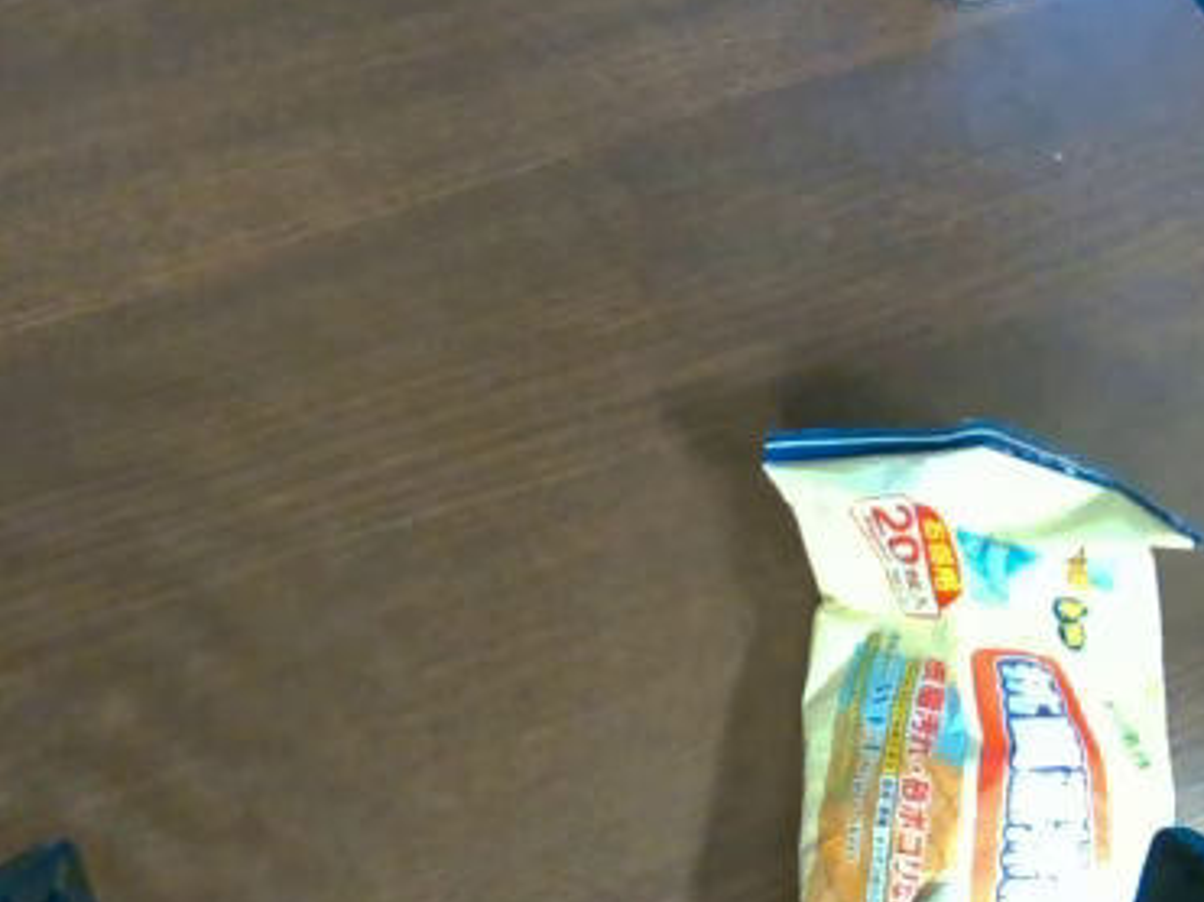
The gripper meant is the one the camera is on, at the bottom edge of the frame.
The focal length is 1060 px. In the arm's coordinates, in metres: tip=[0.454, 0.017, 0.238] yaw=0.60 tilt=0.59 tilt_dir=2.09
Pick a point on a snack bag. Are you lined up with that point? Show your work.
Snack bag: pixel (991, 796)
Going straight down, the gripper lands at: (574, 726)
Error right in the picture ≈ 0.116 m
Error up in the picture ≈ -0.015 m
Picture right, in the arm's axes = (cos(yaw), sin(yaw)) = (cos(0.60), sin(0.60)) = (0.825, 0.565)
Picture up, in the arm's axes = (-sin(yaw), cos(yaw)) = (-0.565, 0.825)
Move = error right × picture right + error up × picture up = 0.116 × (0.825, 0.565) + (-0.015) × (-0.565, 0.825) = (0.104, 0.053) m
Target = tip + move = (0.454, 0.017) + (0.104, 0.053) = (0.558, 0.070) m
Length of the move = √(0.104² + 0.053²) = 0.117 m
Lined up (within 0.02 m)? 0.117 ≥ 0.02, so no
